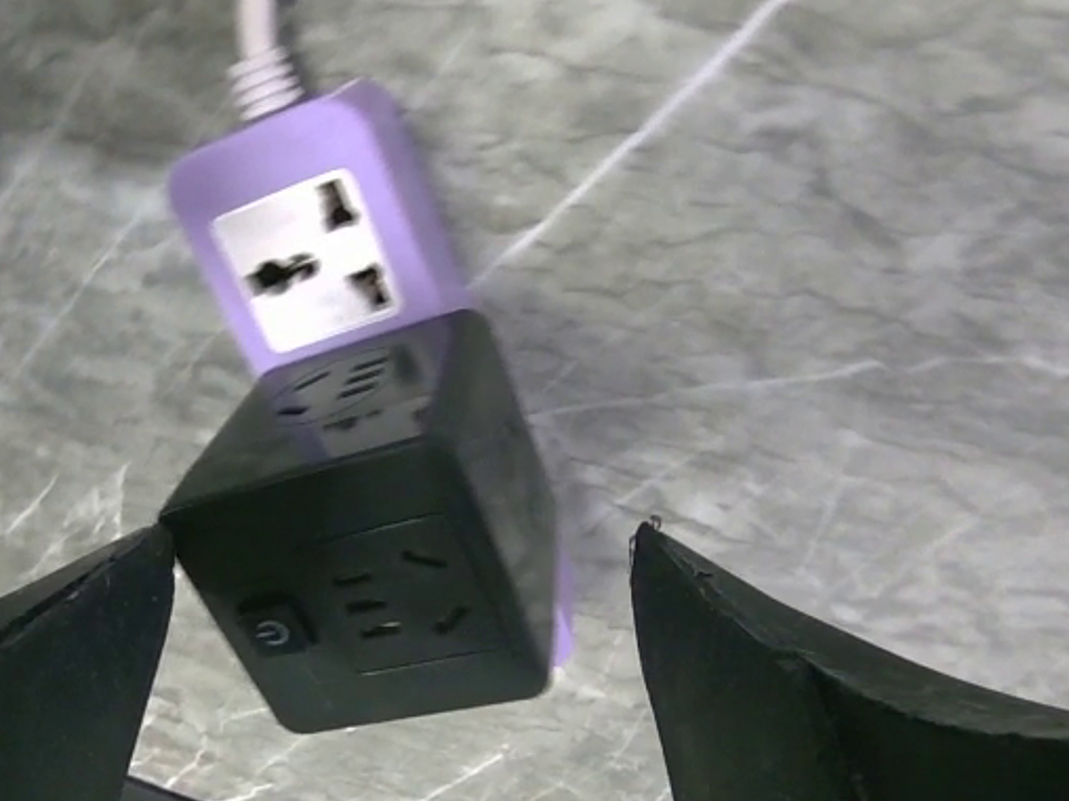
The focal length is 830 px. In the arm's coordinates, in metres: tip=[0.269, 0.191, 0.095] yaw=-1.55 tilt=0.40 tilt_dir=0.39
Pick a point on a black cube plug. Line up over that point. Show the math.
Black cube plug: pixel (379, 522)
Where the gripper would land: (396, 546)
Error right in the picture ≈ -0.001 m
Error up in the picture ≈ 0.009 m
Picture right, in the arm's axes = (cos(yaw), sin(yaw)) = (cos(-1.55), sin(-1.55)) = (0.021, -1.000)
Picture up, in the arm's axes = (-sin(yaw), cos(yaw)) = (1.000, 0.021)
Move = error right · picture right + error up · picture up = -0.001 · (0.021, -1.000) + 0.009 · (1.000, 0.021) = (0.009, 0.001) m
Target = tip + move = (0.269, 0.191) + (0.009, 0.001) = (0.278, 0.192) m
Length of the move = √(0.009² + 0.001²) = 0.009 m
Lined up to begin with (within 0.02 m)? 0.009 < 0.02, so yes
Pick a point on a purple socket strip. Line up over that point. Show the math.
Purple socket strip: pixel (306, 240)
Where the gripper would land: (396, 546)
Error right in the picture ≈ -0.029 m
Error up in the picture ≈ 0.040 m
Picture right, in the arm's axes = (cos(yaw), sin(yaw)) = (cos(-1.55), sin(-1.55)) = (0.021, -1.000)
Picture up, in the arm's axes = (-sin(yaw), cos(yaw)) = (1.000, 0.021)
Move = error right · picture right + error up · picture up = -0.029 · (0.021, -1.000) + 0.040 · (1.000, 0.021) = (0.039, 0.030) m
Target = tip + move = (0.269, 0.191) + (0.039, 0.030) = (0.308, 0.221) m
Length of the move = √(0.039² + 0.030²) = 0.049 m
Lined up to begin with (within 0.02 m)? 0.049 ≥ 0.02, so no
